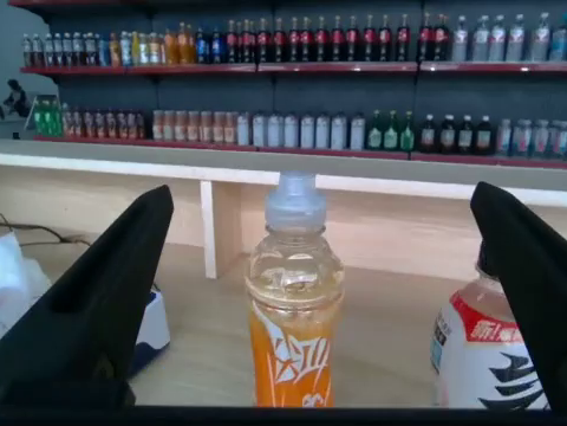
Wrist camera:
**Find which of the pink bottle @ column 493, row 355 and the spot at pixel column 352, row 324 lies farther from the camera.**
The spot at pixel column 352, row 324

**Which is closer to where the photo was taken from, the orange bottle @ column 294, row 314 or the spot at pixel column 201, row 127?**
The orange bottle @ column 294, row 314

**From the camera's point of view, is the spot at pixel column 51, row 232 or the spot at pixel column 249, row 94 farther away?**
The spot at pixel column 249, row 94

